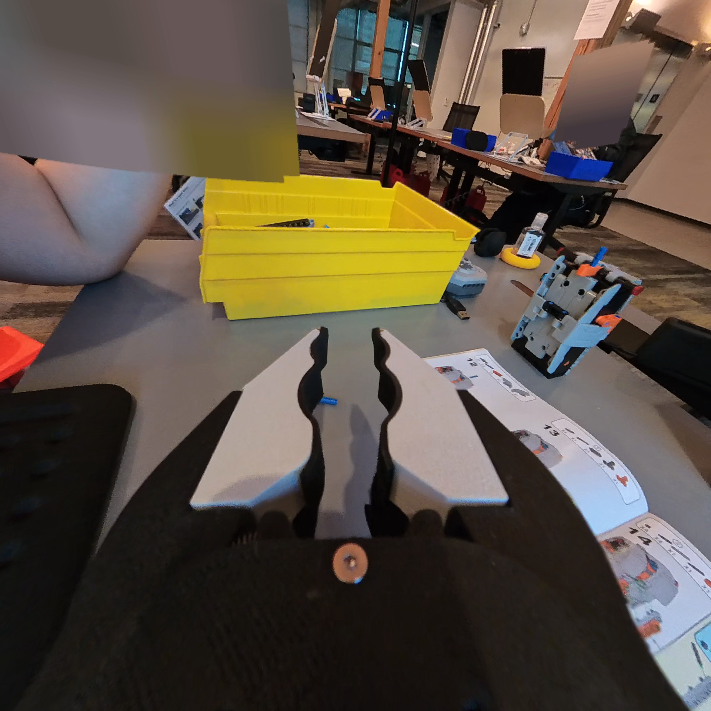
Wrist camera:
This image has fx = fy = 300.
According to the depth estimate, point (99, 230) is 29.1 centimetres from the camera.
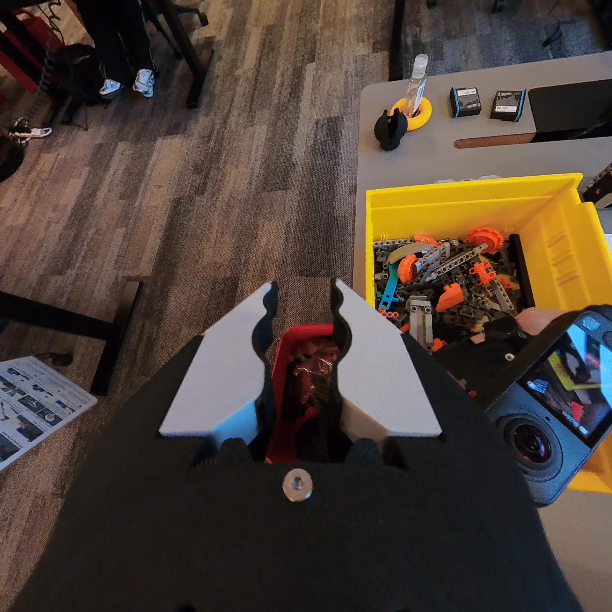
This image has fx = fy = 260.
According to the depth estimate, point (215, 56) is 186.8 centimetres from the camera.
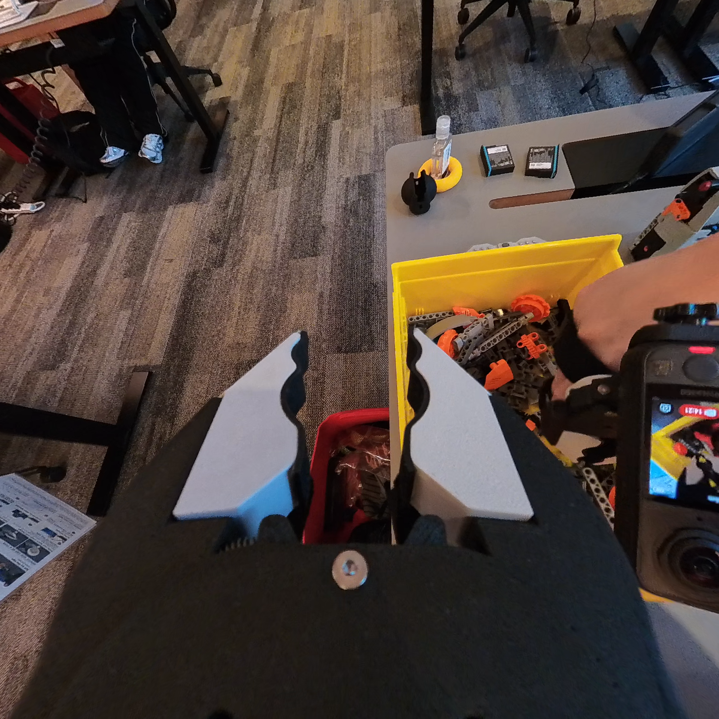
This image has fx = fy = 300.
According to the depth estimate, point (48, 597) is 103.8 centimetres from the camera.
